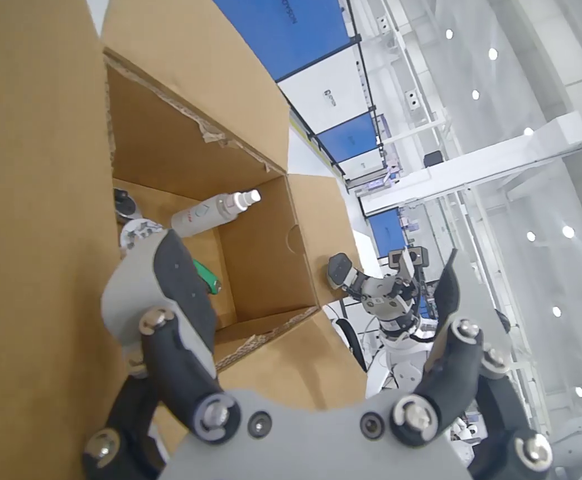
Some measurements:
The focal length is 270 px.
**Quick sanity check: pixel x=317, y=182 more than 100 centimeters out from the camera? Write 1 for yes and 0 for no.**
0

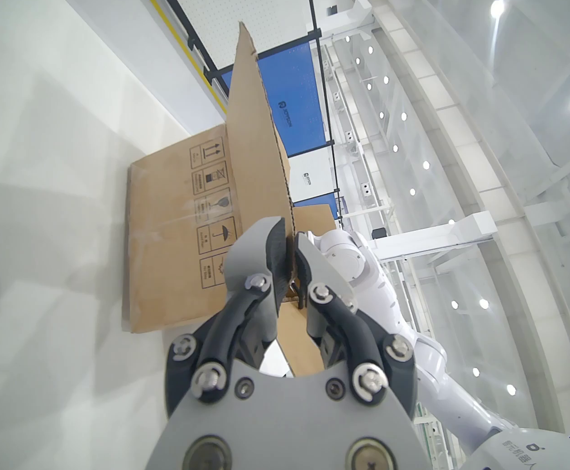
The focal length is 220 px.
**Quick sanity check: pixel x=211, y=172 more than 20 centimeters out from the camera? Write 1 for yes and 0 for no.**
1

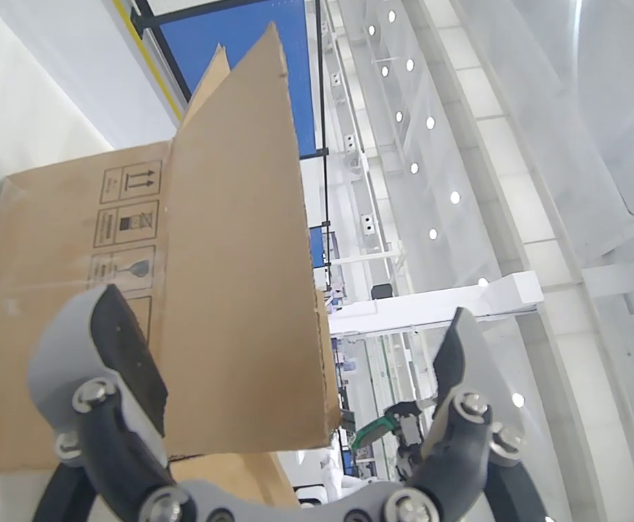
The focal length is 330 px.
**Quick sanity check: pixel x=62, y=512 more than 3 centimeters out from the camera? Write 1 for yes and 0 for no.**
1

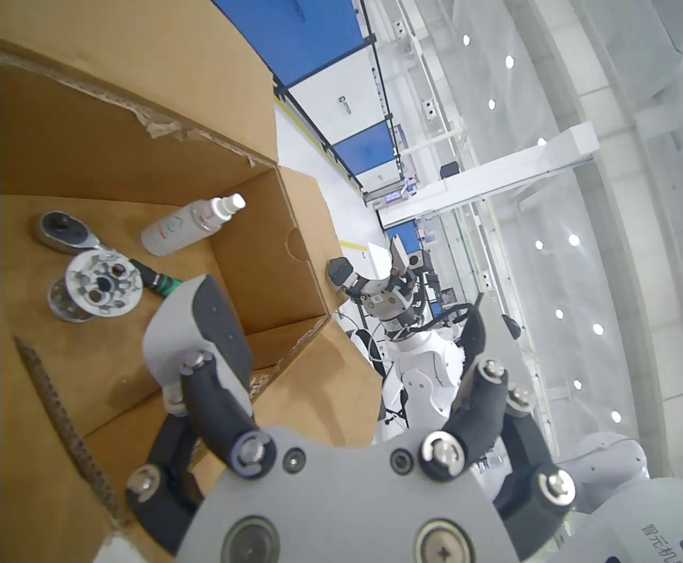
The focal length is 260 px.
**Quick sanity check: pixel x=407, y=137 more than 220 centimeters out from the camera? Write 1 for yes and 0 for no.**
1

